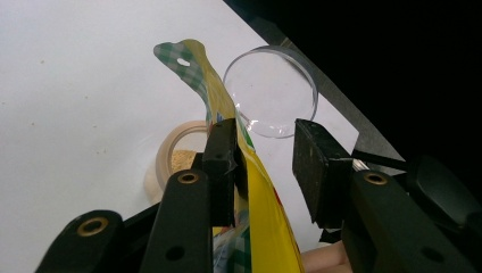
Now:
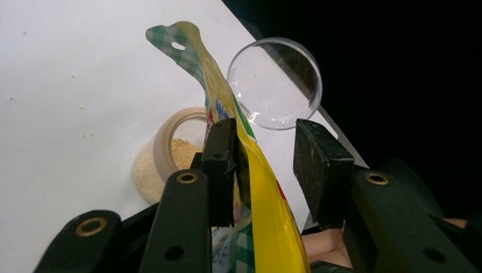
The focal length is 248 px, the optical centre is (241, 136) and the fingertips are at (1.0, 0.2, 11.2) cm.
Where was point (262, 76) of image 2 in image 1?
[258, 85]
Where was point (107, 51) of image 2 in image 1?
[117, 70]
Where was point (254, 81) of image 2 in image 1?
[251, 90]
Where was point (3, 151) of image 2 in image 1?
[28, 172]
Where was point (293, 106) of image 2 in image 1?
[292, 113]
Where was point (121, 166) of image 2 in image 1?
[133, 179]
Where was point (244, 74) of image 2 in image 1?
[241, 84]
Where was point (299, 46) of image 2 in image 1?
[294, 55]
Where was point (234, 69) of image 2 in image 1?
[230, 81]
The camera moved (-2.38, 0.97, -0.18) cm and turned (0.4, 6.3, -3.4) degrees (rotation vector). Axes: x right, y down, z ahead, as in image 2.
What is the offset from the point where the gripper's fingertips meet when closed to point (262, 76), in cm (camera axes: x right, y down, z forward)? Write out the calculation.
Match in image 1: (258, 85)
Lens distortion: small
Without the rotation = (258, 85) rotated by (-0.4, -6.3, 3.4) degrees = (234, 87)
Parallax in x = 234 - 262 = -28 px
Pixels from centre = 234 - 241 = -7 px
Depth = (focal length * move right - pixels from centre * move ahead) / parallax = (248 * (-2.38) - (-7) * (-0.18)) / (-28) = (-590.24 - 1.26) / (-28) = -591.5 / (-28) = 21.1 cm
Right of the camera = (x - centre x) * depth / focal length = (262 - 241) * 21.1 / 248 = 1.8 cm
Down from the camera = (y - centre y) * depth / focal length = (76 - 136) * 21.1 / 248 = -5.1 cm
Offset = (right, down, depth) - fingertips = (1.8, -5.1, 21.1) - (1.0, 0.2, 11.2) = (0.8, -5.3, 9.9) cm
Between the fingers? no
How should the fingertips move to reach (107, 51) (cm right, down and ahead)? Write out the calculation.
Match in image 1: (117, 70)
Lens distortion: small
Without the rotation = (117, 70) rotated by (-0.4, -6.3, 3.4) degrees = (86, 59)
Parallax in x = 86 - 107 = -21 px
Pixels from centre = 86 - 241 = -155 px
Depth = (focal length * move right - pixels from centre * move ahead) / parallax = (248 * (-2.38) - (-155) * (-0.18)) / (-21) = (-590.24 - 27.9) / (-21) = -618.14 / (-21) = 29.4 cm
Right of the camera: about -16.0 cm
Down from the camera: about -10.2 cm
Offset = (right, down, depth) - fingertips = (-16.0, -10.2, 29.4) - (1.0, 0.2, 11.2) = (-17.0, -10.4, 18.2) cm
Between the fingers? no
